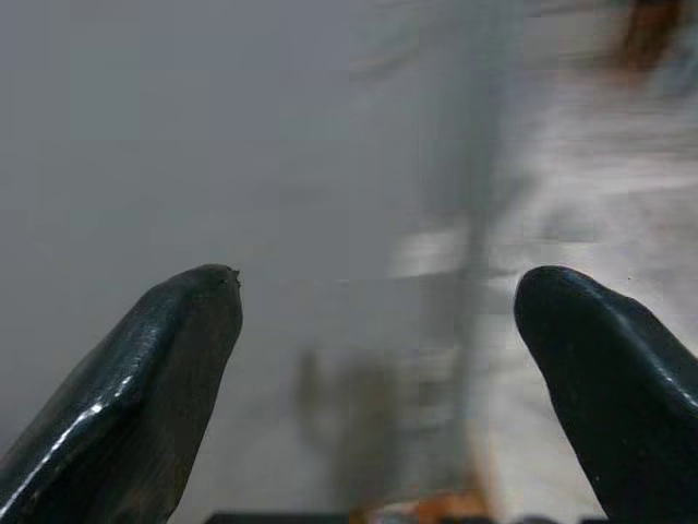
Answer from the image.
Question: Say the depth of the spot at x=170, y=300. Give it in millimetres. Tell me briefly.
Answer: The camera is separated from the spot at x=170, y=300 by 75 millimetres.

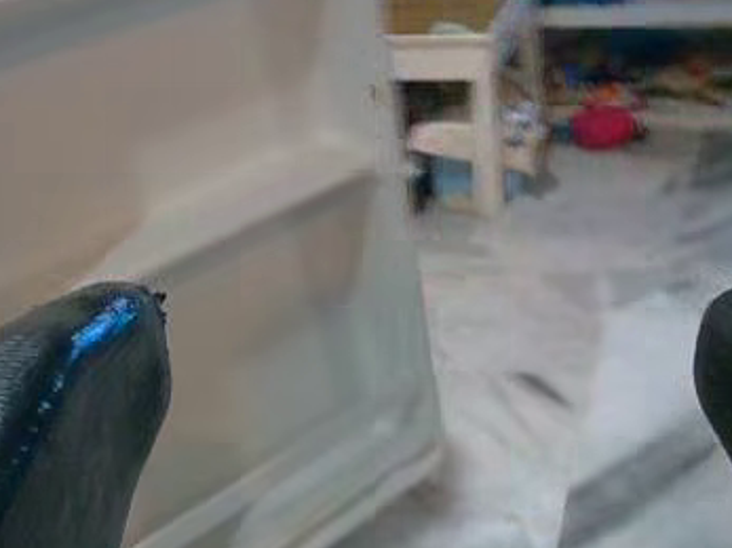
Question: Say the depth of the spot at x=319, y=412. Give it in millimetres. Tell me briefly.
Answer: The camera is separated from the spot at x=319, y=412 by 854 millimetres.

